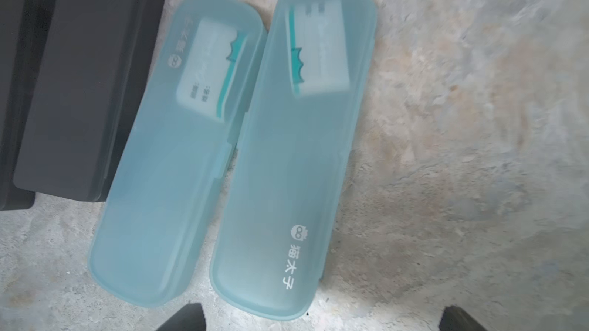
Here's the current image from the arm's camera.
Gripper-to-branded matte black rectangular case seen at (91,83) alignment offset, please. I need it in cm.
left 18.9 cm / up 5.8 cm
does the teal case seen at (165,190) fall within 38 cm of gripper tips
yep
how far do the fingers have to go forward to get to the branded matte black rectangular case seen at (91,83)
I need it in cm.
14.1 cm
